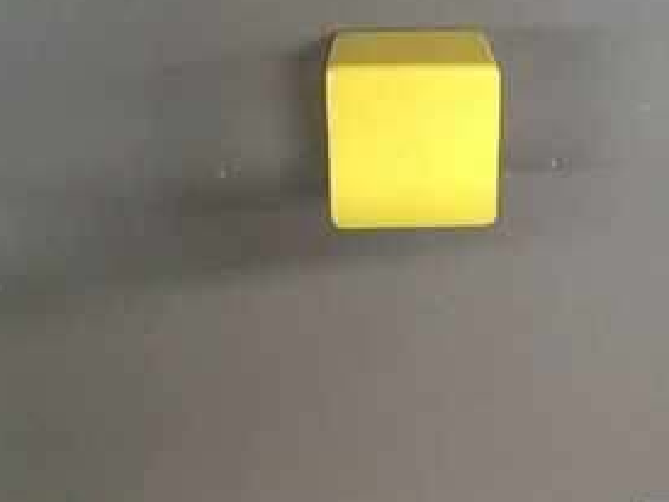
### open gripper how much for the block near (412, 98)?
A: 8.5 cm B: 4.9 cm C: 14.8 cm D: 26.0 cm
B

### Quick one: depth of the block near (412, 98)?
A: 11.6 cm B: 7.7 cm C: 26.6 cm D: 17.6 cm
C

